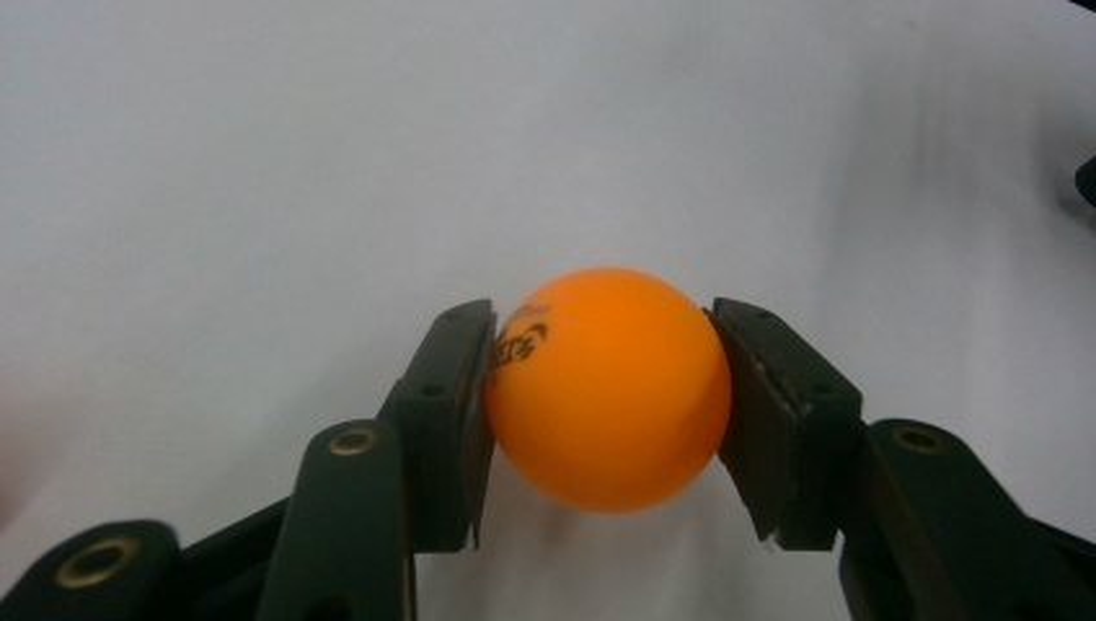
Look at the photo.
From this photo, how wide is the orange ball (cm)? 3.4
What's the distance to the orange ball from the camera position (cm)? 6.9
